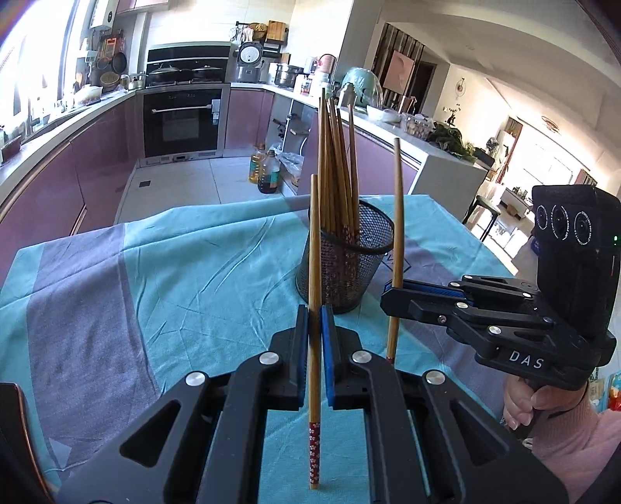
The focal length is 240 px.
The spot at [249, 126] to the oven @ [181, 120], how far? Measure in m.

About 0.66 metres.

depth check: the spot at [402, 87] beyond the spot at [158, 161]?

Yep.

